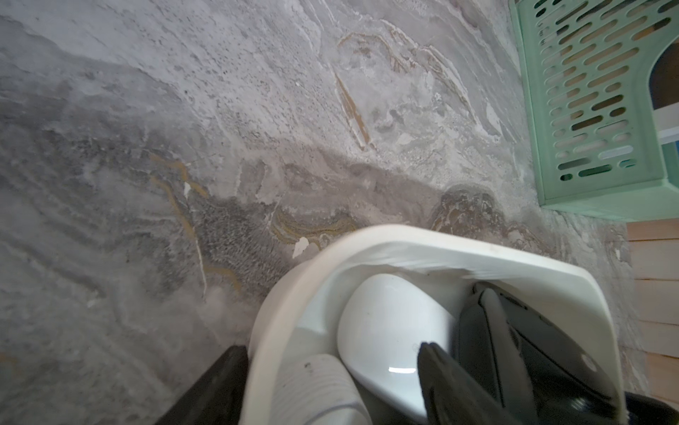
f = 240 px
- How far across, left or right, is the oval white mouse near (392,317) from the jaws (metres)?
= 0.032 to the right
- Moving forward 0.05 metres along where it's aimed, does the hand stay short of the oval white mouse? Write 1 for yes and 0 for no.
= 0
